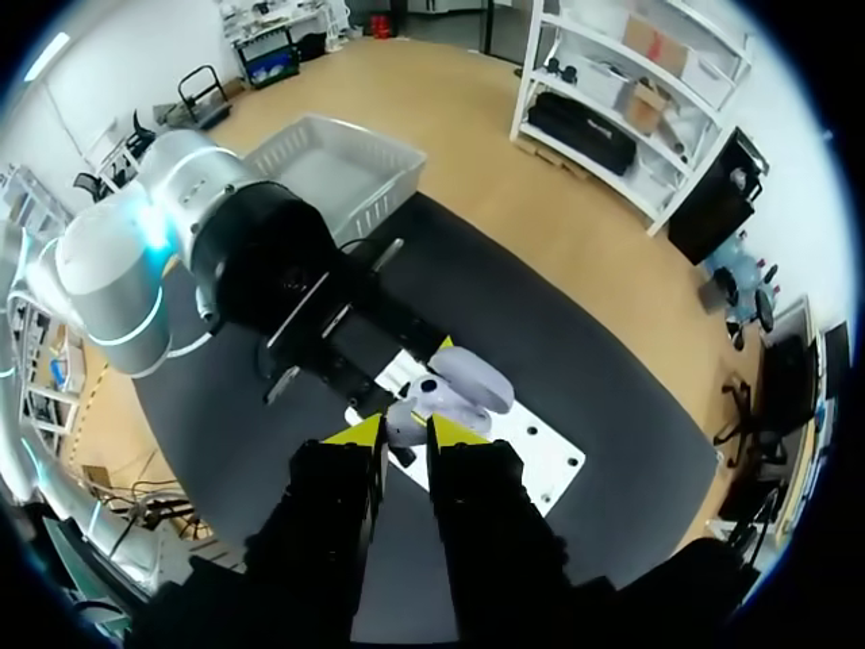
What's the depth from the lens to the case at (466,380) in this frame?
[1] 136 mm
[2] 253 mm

1

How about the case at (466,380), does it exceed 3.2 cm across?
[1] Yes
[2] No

2

